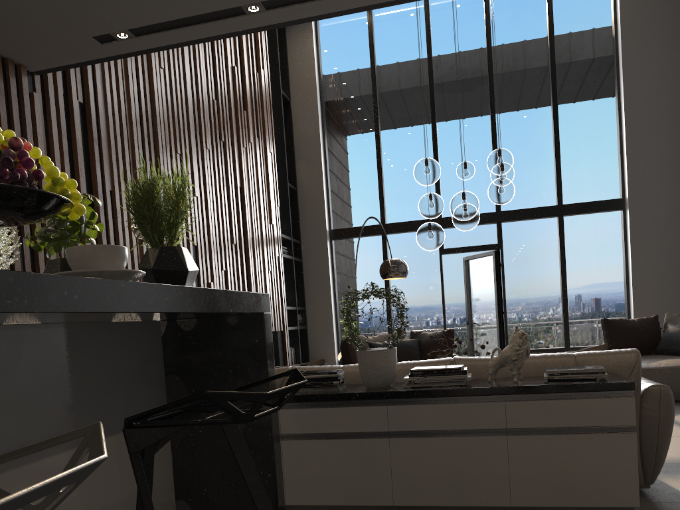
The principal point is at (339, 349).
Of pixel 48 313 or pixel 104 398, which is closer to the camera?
pixel 48 313

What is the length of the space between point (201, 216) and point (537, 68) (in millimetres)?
5802

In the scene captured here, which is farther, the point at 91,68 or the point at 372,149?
the point at 372,149

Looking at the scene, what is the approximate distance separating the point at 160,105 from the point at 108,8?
2.03m

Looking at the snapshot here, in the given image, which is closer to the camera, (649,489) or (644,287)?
(649,489)

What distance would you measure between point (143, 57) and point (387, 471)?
3788 millimetres

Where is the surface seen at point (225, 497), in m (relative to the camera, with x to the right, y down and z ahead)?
(-0.30, 0.39, 1.55)

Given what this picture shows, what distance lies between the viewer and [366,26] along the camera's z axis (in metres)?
8.90

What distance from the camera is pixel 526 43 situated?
27.5ft

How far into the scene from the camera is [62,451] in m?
1.17

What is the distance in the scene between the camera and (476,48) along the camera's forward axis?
8.55 m

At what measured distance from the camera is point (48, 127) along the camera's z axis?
3.51 meters

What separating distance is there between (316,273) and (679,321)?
16.3ft

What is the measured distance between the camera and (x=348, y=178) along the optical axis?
911cm

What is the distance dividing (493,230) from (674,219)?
238 centimetres

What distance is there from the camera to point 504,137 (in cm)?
854

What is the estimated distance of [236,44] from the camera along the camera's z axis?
646 centimetres

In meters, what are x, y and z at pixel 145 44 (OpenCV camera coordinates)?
(-1.06, -1.66, 3.17)

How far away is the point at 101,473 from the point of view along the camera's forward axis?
1286 millimetres

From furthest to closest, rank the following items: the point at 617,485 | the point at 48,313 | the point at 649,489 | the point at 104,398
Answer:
the point at 649,489, the point at 617,485, the point at 104,398, the point at 48,313

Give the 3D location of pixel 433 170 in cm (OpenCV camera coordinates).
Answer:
(81, -154, 500)

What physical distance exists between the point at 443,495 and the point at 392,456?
1.03 ft

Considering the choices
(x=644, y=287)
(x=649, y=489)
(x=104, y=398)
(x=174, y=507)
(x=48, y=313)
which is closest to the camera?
(x=48, y=313)
